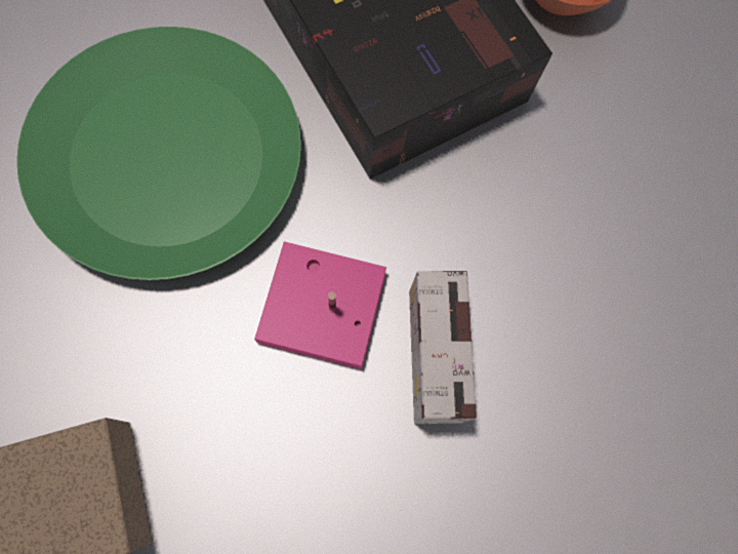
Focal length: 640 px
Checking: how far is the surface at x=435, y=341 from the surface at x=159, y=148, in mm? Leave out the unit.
229

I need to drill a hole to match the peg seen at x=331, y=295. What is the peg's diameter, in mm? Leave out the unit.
5

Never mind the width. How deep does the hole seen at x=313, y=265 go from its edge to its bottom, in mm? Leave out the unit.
6

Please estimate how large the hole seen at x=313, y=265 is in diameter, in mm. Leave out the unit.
8

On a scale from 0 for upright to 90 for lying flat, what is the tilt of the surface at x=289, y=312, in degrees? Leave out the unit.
90

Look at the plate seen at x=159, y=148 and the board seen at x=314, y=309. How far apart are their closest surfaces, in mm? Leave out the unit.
14

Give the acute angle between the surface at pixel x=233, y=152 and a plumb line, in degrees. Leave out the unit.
90

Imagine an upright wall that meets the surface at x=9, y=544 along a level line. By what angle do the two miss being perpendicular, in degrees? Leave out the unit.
0

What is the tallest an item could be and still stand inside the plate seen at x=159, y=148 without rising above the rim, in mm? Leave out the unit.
15

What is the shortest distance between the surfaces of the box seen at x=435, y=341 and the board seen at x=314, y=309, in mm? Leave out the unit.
18

